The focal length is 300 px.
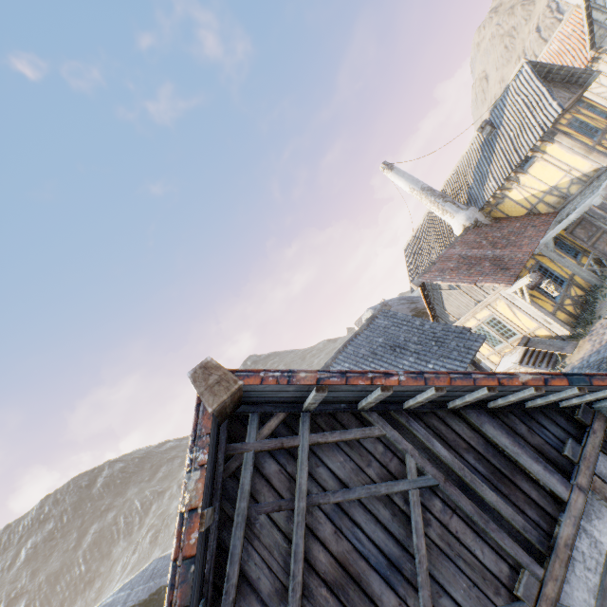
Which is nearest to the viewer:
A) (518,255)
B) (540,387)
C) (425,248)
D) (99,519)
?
(540,387)

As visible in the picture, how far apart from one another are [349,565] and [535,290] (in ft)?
45.4

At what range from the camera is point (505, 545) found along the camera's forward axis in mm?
2447

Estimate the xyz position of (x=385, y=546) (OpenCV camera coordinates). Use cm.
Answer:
(64, 189, 235)

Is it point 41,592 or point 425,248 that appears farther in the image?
point 41,592

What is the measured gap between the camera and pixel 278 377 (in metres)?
2.22

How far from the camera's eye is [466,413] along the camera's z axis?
2973mm

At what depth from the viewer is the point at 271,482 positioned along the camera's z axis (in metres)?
2.46

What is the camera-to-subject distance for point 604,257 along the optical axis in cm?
1370

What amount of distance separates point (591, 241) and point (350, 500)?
1774cm

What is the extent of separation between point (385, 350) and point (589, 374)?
7669mm

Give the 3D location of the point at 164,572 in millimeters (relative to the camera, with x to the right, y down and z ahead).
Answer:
(-8090, 15656, 17672)

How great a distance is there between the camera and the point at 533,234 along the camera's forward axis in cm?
1398

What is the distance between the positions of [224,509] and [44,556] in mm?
100878

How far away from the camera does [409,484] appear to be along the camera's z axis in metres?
2.58

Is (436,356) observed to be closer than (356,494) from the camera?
No

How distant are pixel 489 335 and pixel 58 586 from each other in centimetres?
9092

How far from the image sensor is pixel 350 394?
8.29 ft

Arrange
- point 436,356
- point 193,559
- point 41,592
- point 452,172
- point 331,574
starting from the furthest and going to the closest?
1. point 41,592
2. point 452,172
3. point 436,356
4. point 331,574
5. point 193,559

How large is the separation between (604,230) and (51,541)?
107558mm

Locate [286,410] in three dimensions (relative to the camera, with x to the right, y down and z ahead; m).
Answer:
(-0.15, 0.96, 2.72)

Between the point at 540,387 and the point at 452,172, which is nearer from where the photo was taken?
the point at 540,387

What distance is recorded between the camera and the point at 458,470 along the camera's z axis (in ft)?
8.81
